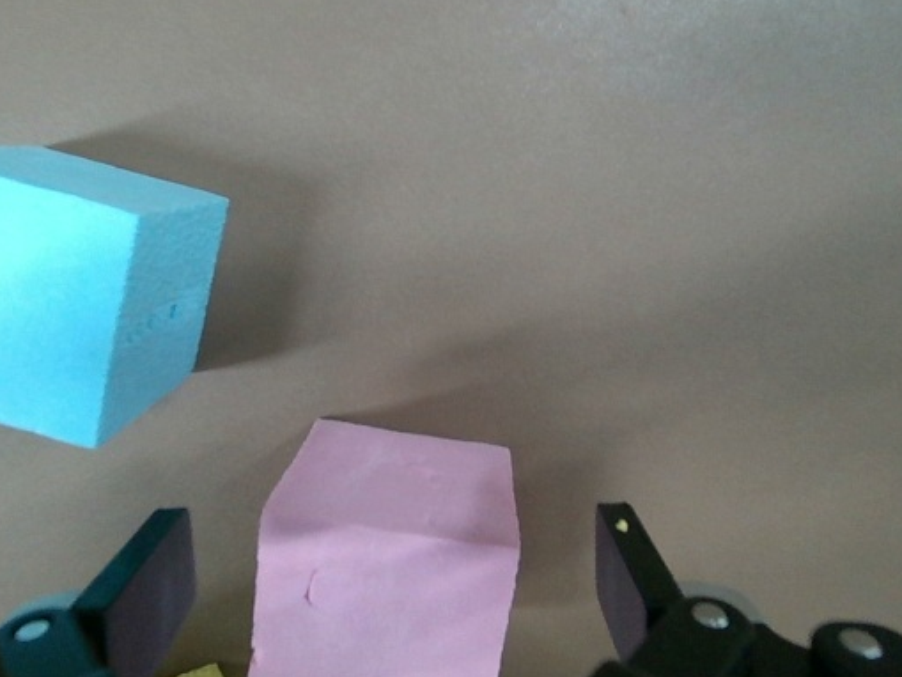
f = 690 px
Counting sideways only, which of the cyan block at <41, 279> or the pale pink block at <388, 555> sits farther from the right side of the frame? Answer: the cyan block
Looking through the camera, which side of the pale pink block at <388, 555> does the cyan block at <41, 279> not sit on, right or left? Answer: right
